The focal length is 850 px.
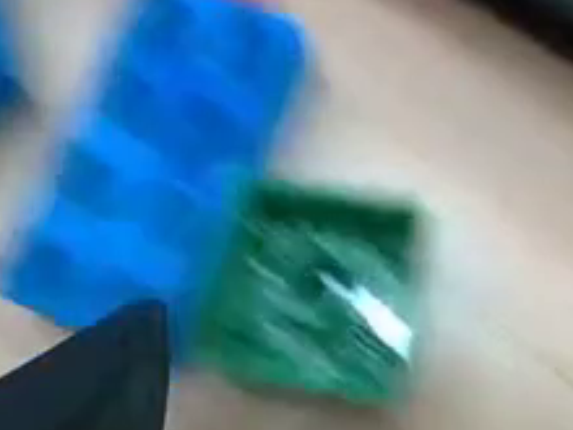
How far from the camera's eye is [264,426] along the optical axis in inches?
5.92

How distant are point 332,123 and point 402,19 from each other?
26mm

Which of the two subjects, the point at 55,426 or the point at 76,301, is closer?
the point at 55,426

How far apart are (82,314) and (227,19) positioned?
0.06 metres

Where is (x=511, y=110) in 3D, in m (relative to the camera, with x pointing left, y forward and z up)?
(-0.043, 0.158, 0.020)

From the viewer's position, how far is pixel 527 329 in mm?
149

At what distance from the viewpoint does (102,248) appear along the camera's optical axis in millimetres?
141

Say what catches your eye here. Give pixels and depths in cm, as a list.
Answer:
- small green block [311,287]: 13.5 cm

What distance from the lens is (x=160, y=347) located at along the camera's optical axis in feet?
0.33

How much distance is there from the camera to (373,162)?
0.523ft

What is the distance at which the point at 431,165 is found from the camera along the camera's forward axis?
0.16 meters

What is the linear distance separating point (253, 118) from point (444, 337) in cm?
5.1

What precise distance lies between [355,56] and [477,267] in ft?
0.16

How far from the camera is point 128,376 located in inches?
3.51

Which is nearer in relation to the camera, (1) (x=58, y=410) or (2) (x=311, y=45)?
(1) (x=58, y=410)

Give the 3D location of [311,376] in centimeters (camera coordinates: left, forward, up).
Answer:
(-0.4, 13.3, -2.5)

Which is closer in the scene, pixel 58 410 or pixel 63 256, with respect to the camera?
pixel 58 410

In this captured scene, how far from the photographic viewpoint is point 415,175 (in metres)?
0.16
